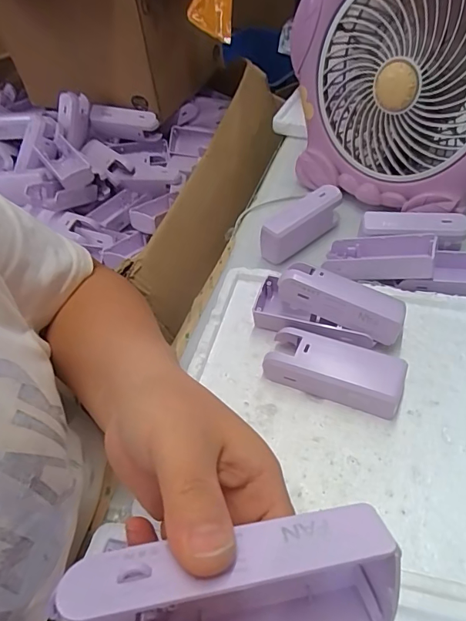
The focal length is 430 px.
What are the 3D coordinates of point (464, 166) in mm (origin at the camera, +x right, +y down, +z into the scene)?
(235, -145, 429)

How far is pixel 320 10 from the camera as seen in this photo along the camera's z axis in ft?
1.521

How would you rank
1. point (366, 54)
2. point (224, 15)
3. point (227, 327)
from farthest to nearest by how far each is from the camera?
point (224, 15)
point (366, 54)
point (227, 327)

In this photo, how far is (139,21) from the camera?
2.111 ft

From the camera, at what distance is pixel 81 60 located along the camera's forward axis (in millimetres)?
687

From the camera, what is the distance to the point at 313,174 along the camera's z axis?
0.535 m

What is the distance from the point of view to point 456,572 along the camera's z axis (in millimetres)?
241

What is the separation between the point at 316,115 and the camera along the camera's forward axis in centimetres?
50.8

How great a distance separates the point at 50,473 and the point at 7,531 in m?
0.033

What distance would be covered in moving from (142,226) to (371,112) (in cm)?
31.1

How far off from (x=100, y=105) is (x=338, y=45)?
415 millimetres

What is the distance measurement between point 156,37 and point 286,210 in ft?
1.289

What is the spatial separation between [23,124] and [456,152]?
619 mm

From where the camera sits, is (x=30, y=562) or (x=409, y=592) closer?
(x=30, y=562)

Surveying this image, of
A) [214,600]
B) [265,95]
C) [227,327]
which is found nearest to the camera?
[214,600]

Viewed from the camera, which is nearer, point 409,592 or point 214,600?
point 214,600

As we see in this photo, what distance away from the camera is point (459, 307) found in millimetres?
385

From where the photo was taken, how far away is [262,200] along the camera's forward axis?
548 mm

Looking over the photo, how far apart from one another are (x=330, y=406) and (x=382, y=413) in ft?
0.132

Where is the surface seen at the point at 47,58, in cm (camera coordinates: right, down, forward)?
(-27.1, -36.8, 69.5)

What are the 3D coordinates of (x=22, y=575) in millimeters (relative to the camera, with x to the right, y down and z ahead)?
(-100, 127, 204)

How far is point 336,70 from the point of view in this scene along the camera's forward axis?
49.4 cm

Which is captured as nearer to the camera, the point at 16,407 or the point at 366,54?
the point at 16,407
